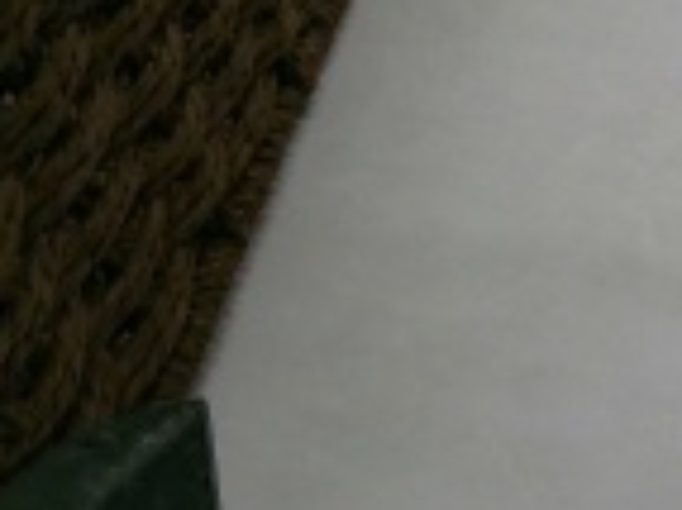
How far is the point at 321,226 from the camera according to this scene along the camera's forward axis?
0.673 ft

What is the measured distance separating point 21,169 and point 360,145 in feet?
0.303

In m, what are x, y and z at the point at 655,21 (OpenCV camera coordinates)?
(0.072, -0.054, 0.234)

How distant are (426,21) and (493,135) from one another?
0.139ft

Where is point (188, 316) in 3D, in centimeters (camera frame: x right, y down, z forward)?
(-2.3, 1.0, 17.7)

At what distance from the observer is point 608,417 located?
0.165 m

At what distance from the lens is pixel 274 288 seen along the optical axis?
19.6 cm

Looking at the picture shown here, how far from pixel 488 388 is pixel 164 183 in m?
0.060

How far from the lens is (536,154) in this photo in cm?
21.0

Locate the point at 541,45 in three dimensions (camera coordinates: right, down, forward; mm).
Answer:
(45, -47, 233)

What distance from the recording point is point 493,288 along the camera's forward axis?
0.187 meters

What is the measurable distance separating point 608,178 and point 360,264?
5.2 centimetres

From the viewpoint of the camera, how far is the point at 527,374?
17.3cm

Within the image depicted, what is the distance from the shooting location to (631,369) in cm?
17.0

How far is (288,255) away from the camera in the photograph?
20.1cm

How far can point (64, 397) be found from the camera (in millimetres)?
145

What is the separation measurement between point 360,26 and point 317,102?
2.7 cm
